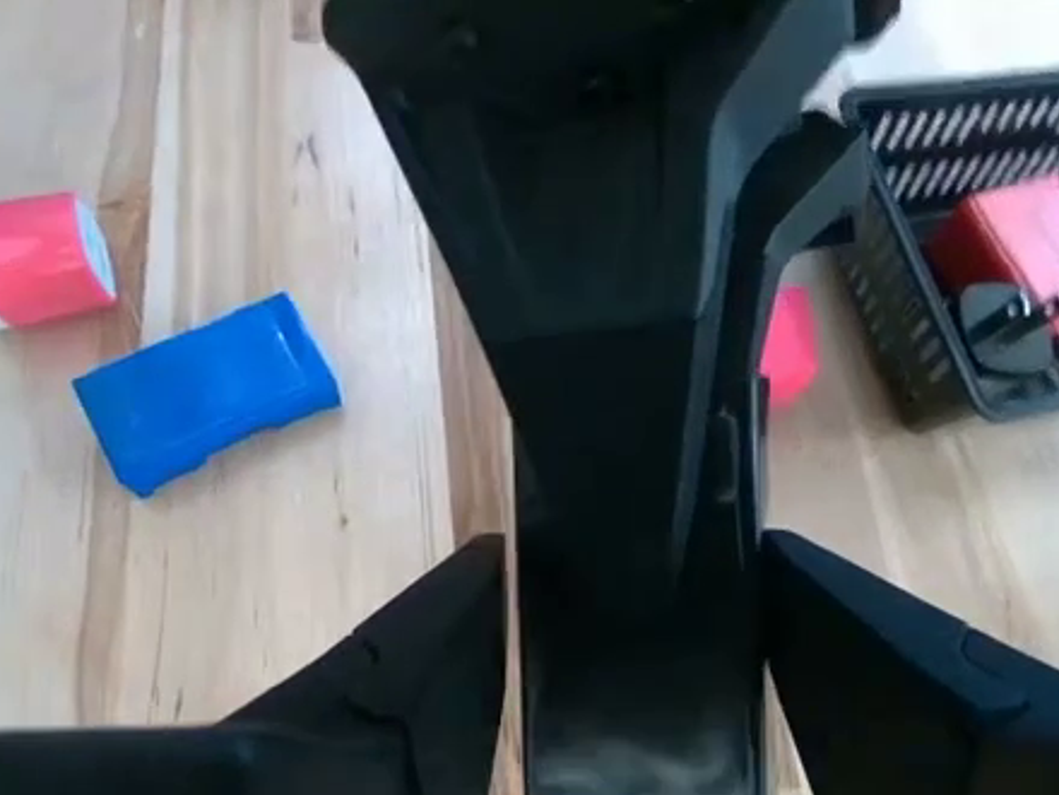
1. Horizontally in the photo, is the path from the blue rectangular block located at (213, 389) to the red plug block located at (1040, 246) to the right or to the left? Format: JSON
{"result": "right"}
2. Considering only the vertical axis of the image, is the blue rectangular block located at (213, 389) down or up from the red plug block located at (1040, 246)? Format: JSON
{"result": "down"}
3. Is the blue rectangular block located at (213, 389) wider than a width of 2 inches? Format: JSON
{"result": false}
